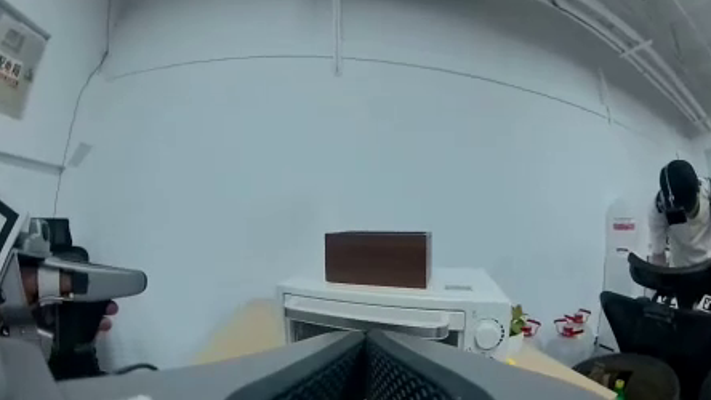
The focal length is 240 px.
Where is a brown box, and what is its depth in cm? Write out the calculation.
Position in the image: (377, 260)
Endpoints: (325, 260), (429, 260)
Apparent span = 429 - 325 = 104 px
True span: about 19.9 cm
Depth = focal length * true span / apparent span = 240 * 19.9 / 104 = 45.9 cm
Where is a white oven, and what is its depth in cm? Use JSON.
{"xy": [461, 311], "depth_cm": 34.9}
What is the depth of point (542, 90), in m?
1.550
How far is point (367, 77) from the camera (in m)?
1.340
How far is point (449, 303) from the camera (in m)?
0.354
